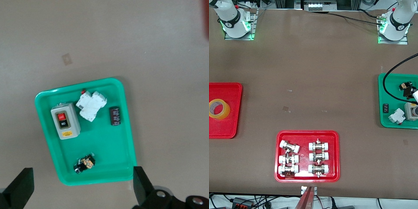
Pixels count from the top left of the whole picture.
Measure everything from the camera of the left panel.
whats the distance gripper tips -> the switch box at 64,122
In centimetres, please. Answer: 32.2 centimetres
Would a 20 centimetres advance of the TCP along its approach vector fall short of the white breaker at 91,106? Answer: yes
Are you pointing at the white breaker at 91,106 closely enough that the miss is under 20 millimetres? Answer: no
